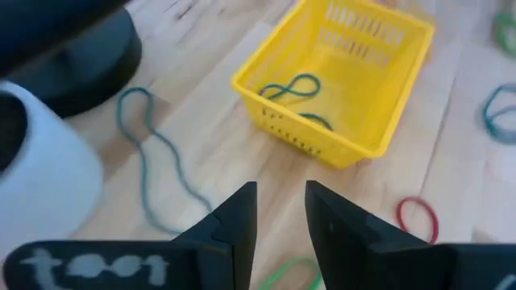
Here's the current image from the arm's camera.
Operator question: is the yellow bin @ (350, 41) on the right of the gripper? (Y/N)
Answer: Y
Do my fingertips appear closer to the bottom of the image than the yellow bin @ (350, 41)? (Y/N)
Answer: Y.
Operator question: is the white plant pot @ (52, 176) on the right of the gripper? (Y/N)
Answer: N
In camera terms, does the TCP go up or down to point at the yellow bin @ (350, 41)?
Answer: Up, in the image.
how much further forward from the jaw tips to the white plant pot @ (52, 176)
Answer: About 1.6 inches, forward only.
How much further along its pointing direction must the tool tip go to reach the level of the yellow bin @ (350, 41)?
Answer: Around 7.6 inches to go.
